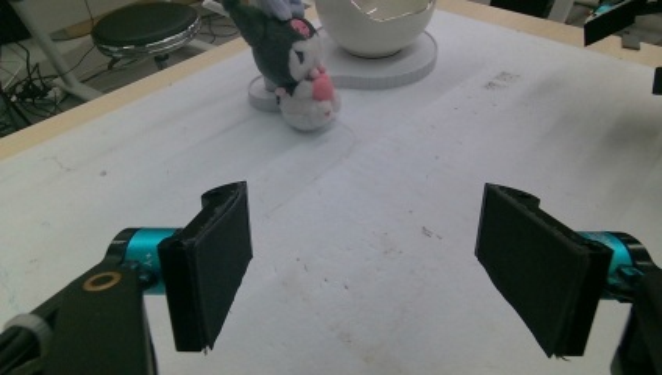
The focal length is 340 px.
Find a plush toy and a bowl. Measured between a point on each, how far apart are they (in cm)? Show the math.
Plush toy: at (281, 36), depth ≈ 27.5 cm
Bowl: at (373, 27), depth ≈ 34.8 cm
Difference in the image plane ≈ 9.4 cm
Depth difference = 34.8 - 27.5 = 7.3 cm
Straight-line distance = sqrt(difference in the image plane^2 + depth difference^2) = sqrt(9.4^2 + 7.3^2) = 11.9 cm
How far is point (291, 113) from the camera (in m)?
0.311
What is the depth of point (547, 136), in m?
0.319
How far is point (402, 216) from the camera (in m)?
0.259
